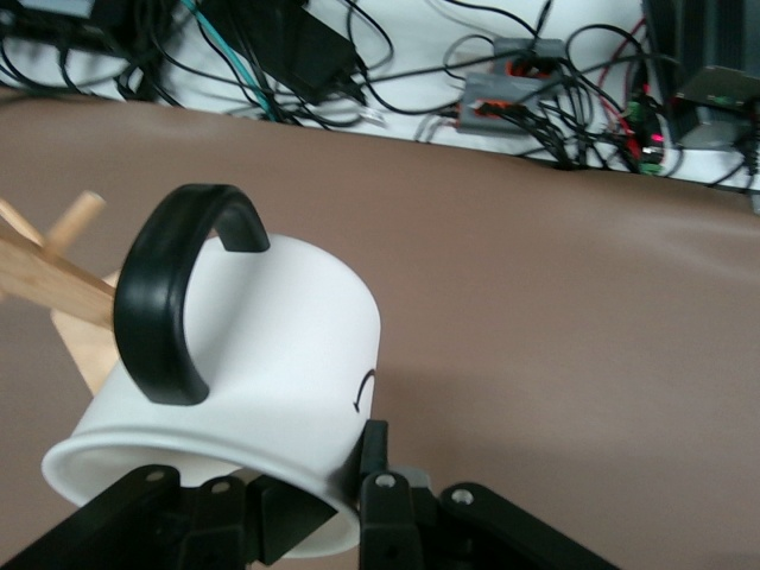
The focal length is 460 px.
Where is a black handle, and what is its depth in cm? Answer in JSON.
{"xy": [149, 303], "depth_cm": 9.5}
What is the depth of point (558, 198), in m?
0.560
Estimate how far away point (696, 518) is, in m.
0.481
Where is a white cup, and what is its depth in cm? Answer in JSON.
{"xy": [278, 321], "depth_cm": 13.6}
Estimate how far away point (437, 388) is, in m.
0.487
